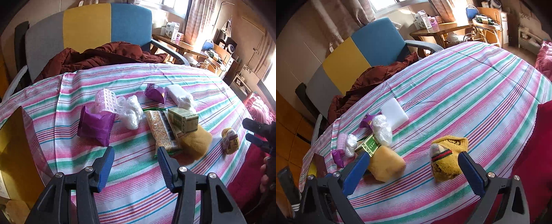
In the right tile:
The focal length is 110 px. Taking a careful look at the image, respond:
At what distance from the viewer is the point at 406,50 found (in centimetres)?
80.6

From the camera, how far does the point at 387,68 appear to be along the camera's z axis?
551 mm

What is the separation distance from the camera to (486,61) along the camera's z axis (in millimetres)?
275

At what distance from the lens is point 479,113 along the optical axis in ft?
0.66

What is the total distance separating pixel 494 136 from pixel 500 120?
4.4 cm

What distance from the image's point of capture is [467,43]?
0.39 m

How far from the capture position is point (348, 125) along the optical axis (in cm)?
37.0

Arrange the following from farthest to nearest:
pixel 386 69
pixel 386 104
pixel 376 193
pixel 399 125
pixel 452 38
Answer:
1. pixel 452 38
2. pixel 386 69
3. pixel 386 104
4. pixel 399 125
5. pixel 376 193

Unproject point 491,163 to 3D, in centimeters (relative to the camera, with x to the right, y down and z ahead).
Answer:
(13.7, 7.5, 13.8)

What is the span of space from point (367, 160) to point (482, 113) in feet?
0.76

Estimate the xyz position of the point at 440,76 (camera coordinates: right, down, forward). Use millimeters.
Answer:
(87, -143, 315)

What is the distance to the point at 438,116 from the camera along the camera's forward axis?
239 millimetres

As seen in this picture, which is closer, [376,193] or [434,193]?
[434,193]

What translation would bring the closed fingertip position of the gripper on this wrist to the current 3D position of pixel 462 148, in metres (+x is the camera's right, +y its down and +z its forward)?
(0.076, 0.007, 0.022)

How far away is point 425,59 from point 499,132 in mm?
415

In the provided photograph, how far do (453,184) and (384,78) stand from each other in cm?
49.3

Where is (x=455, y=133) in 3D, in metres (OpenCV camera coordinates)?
(0.085, 0.025, 0.201)

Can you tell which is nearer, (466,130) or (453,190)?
(453,190)

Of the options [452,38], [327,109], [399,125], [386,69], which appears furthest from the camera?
[327,109]

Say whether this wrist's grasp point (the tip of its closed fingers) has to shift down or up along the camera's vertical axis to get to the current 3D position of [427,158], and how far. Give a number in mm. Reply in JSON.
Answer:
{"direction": "down", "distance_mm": 36}

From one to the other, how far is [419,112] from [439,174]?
16.8 centimetres

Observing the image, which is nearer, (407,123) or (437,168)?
(437,168)

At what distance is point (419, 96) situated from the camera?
296mm

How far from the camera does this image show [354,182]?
0.233ft

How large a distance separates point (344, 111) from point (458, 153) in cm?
59.3

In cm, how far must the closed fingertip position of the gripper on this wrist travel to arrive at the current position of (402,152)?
10.4

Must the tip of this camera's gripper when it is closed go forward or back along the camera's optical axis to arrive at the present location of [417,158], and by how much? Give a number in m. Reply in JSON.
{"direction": "forward", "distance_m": 0.074}
